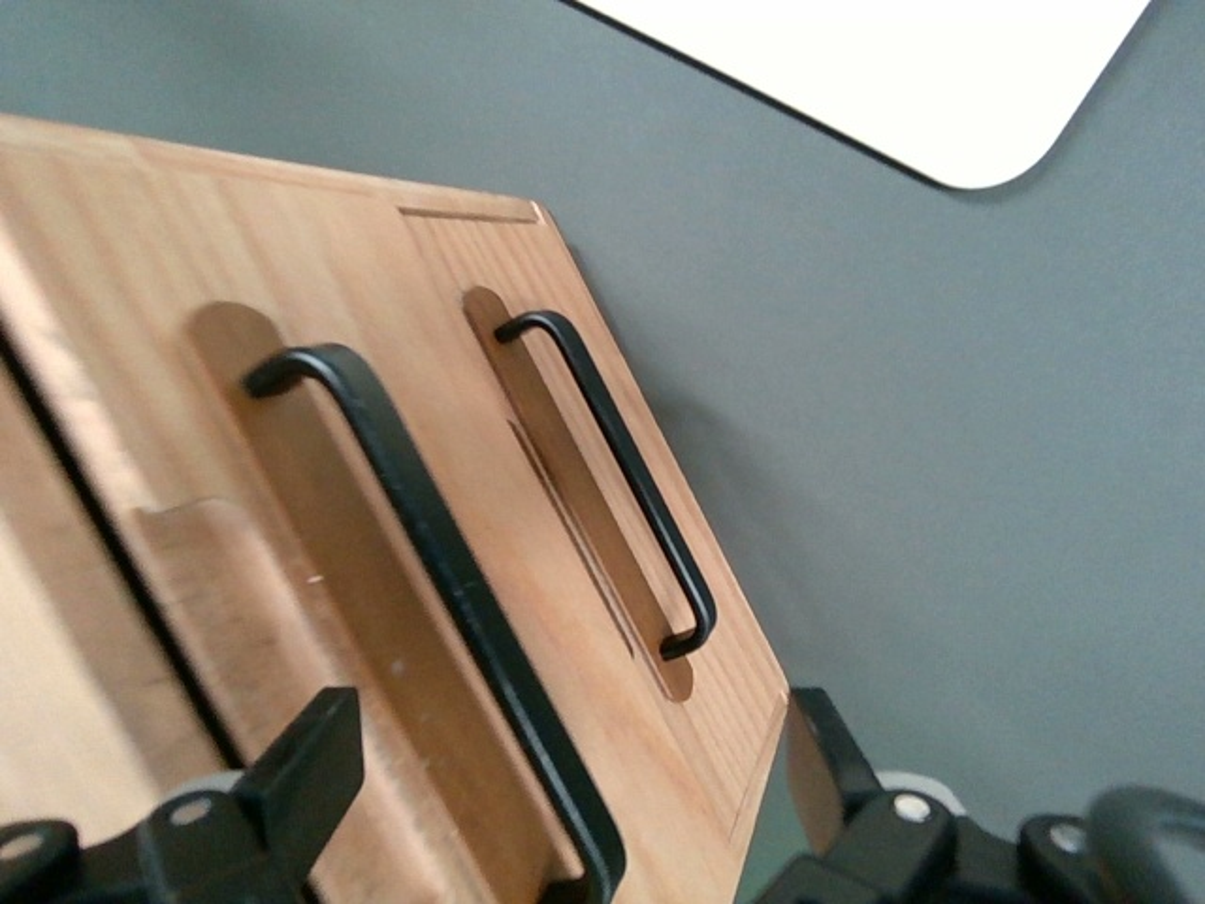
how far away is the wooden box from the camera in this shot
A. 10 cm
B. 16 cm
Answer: B
